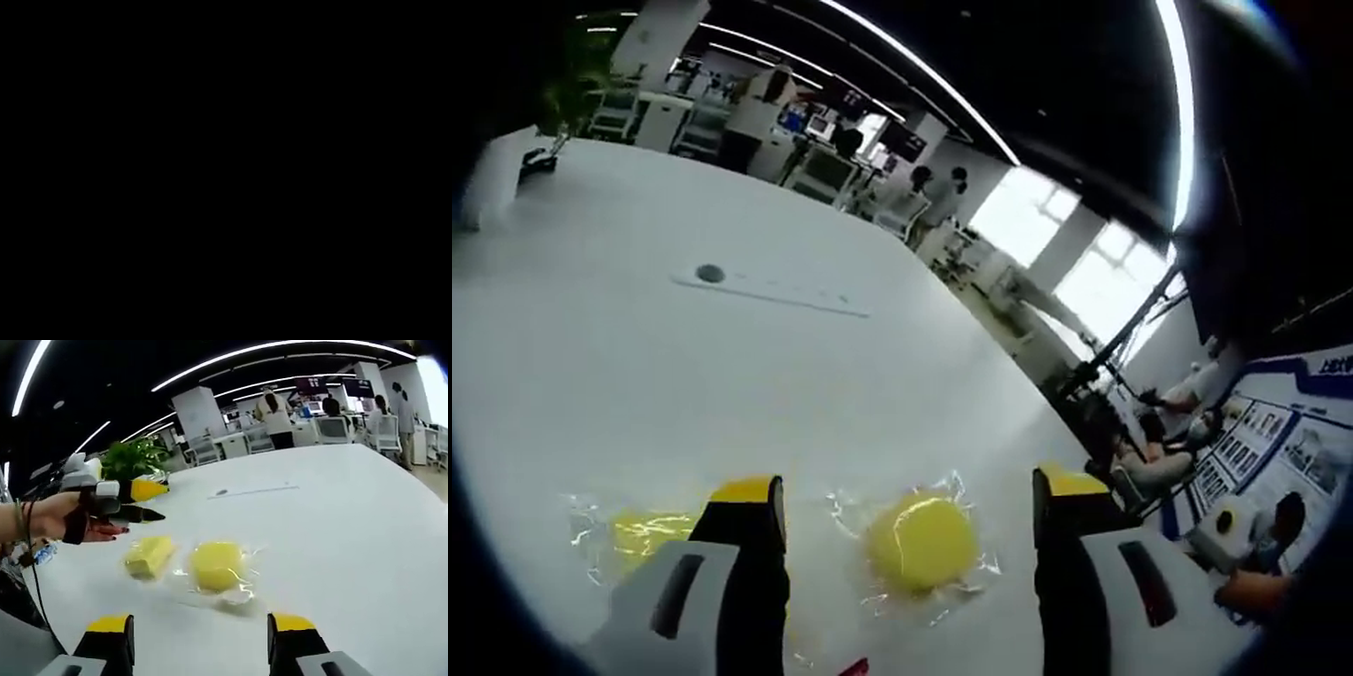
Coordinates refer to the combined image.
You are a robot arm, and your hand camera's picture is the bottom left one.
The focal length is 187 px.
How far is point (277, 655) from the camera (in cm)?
6.9
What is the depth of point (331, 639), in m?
0.136
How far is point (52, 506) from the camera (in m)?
0.211
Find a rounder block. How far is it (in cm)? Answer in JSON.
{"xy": [217, 566], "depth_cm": 25.3}
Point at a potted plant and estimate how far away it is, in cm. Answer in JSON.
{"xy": [133, 458], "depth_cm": 73.9}
